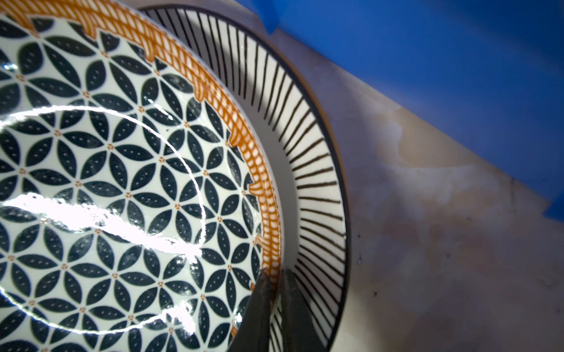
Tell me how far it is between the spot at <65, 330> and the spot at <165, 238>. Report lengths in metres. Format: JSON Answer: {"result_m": 0.082}
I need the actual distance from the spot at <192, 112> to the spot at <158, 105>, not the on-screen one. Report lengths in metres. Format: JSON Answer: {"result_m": 0.021}
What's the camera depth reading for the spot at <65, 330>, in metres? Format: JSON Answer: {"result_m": 0.120}
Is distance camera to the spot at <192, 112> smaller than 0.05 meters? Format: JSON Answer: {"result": false}
